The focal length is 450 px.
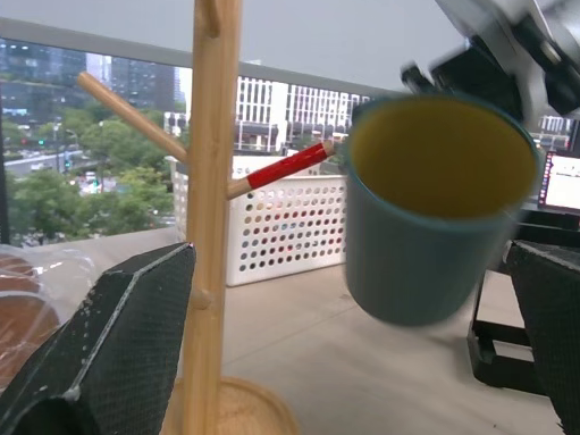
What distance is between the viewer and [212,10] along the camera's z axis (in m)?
0.210

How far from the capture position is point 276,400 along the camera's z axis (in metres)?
0.323

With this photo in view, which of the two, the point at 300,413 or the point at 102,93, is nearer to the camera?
the point at 102,93

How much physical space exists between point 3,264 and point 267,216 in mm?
291

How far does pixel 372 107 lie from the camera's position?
0.205 metres

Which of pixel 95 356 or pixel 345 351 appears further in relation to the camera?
pixel 345 351

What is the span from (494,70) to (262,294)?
1.191ft

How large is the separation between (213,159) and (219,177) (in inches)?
0.40

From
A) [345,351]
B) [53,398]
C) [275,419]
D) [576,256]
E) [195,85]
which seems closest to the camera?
[53,398]

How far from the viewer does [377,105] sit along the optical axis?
20.4cm

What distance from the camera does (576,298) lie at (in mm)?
73

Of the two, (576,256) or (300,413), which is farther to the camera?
(300,413)

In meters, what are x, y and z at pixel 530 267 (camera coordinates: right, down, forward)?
(0.050, 0.010, 0.090)

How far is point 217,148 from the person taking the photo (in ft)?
0.766

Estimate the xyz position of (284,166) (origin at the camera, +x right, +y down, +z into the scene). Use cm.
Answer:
(-0.3, -2.6, 23.3)

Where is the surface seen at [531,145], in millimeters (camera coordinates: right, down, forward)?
(99, -29, 177)

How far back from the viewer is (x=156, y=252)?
0.092 meters

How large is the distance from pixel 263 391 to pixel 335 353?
102 millimetres

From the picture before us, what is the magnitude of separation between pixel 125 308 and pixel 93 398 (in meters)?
0.014

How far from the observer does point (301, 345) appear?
42.0 cm

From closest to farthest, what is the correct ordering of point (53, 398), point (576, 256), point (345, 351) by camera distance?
point (53, 398) → point (576, 256) → point (345, 351)

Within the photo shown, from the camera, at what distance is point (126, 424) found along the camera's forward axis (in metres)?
0.066

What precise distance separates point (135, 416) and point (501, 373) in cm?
39.0
